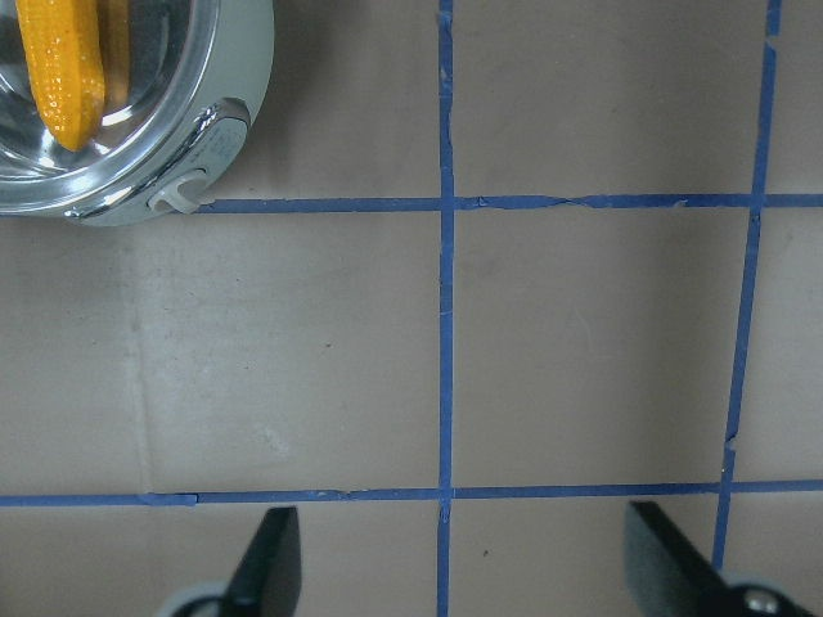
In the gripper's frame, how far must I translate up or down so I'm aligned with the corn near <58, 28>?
0.203 m up.
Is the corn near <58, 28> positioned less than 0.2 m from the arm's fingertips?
No.
